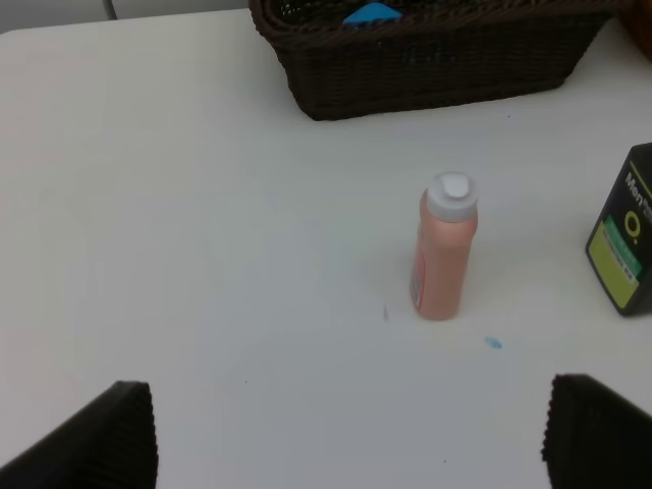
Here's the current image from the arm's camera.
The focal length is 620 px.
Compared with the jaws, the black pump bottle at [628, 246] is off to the right.
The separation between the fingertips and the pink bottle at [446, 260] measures 9.9 inches.
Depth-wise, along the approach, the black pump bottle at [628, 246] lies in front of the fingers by 10.0 inches.
